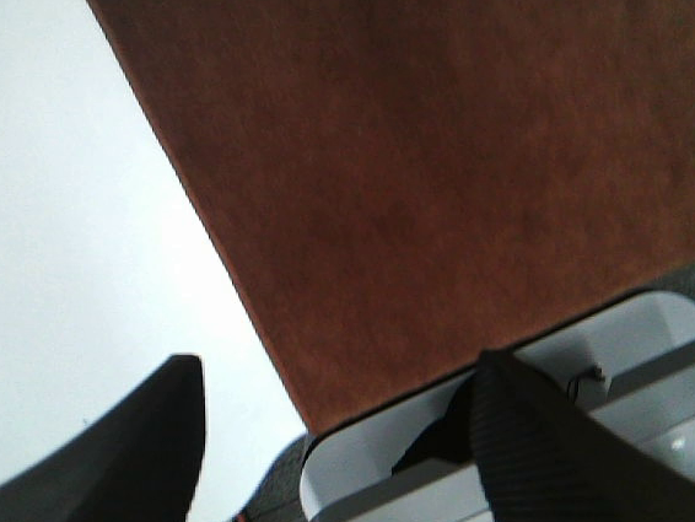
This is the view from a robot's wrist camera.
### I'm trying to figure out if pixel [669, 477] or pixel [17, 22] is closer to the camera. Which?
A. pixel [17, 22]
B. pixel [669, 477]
B

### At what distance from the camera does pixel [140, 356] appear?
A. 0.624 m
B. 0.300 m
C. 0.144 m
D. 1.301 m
B

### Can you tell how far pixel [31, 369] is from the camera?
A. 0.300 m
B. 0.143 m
A

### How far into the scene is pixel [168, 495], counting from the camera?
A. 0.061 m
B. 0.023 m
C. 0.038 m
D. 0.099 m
D

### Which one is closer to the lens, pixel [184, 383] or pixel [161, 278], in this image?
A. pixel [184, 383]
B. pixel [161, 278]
A

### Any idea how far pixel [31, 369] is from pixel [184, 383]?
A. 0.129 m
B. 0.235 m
B

